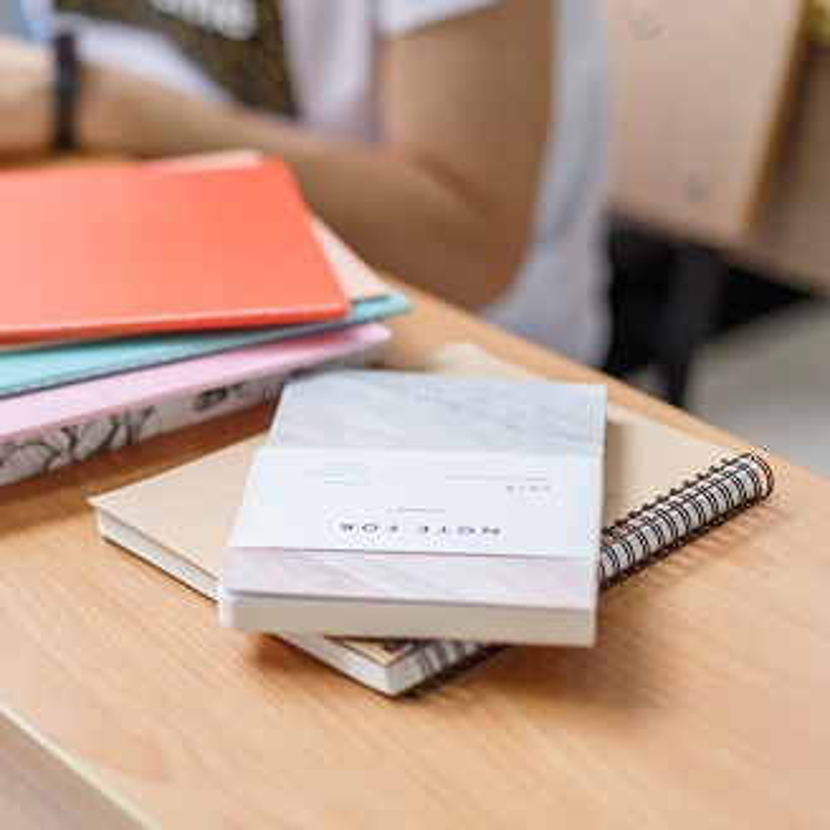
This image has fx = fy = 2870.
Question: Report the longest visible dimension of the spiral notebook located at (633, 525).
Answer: 0.199 metres

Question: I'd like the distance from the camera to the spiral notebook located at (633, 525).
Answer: 0.844 metres

